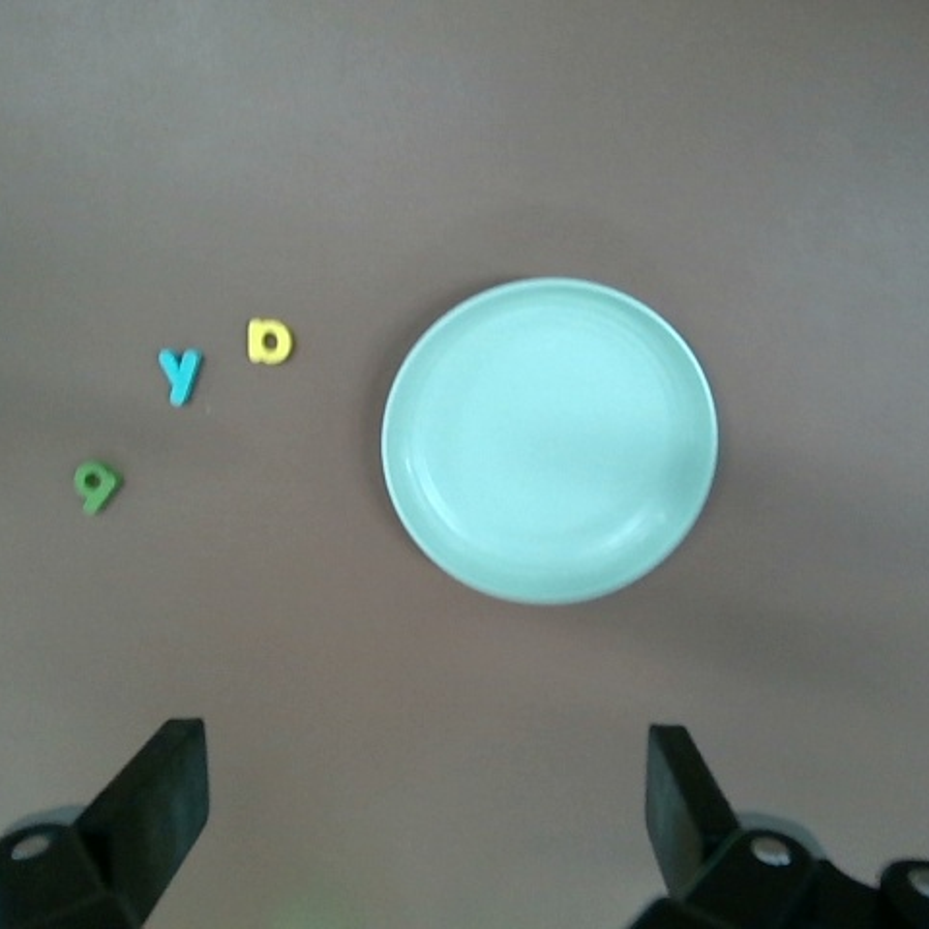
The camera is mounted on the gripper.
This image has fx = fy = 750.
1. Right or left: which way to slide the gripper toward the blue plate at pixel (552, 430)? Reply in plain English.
The blue plate at pixel (552, 430) is positioned to the gripper's right.
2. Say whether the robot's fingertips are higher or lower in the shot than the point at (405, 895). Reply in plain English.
In the shot, the robot's fingertips appear higher than the point at (405, 895).
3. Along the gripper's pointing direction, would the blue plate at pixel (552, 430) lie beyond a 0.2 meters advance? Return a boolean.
true
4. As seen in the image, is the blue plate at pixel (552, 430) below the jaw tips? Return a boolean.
False.
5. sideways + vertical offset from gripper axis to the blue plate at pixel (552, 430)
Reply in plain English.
The in-plane displacement from the gripper axis to the blue plate at pixel (552, 430) amounts to 0.056 meters to the right and 0.047 meters up.
